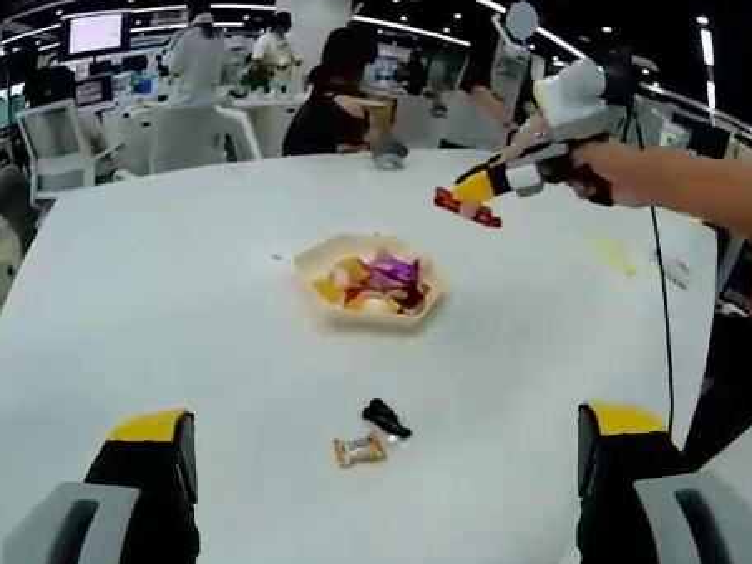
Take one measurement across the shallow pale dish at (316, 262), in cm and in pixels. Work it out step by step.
Physical span ~ 20.9 cm
Edge pixels: (298, 273), (446, 287)
Span in the image = sqrt((446 - 298)**2 + (287 - 273)**2) = 149 px
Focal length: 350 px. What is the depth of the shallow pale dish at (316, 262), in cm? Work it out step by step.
Distance = focal length * physical span / span in the image = 350 * 20.9 / 149 = 49.1 cm
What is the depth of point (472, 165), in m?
1.27
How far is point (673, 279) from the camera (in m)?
0.62
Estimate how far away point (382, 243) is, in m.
0.57
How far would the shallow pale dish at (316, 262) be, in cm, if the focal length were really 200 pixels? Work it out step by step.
Distance = focal length * physical span / span in the image = 200 * 20.9 / 149 = 28.1 cm
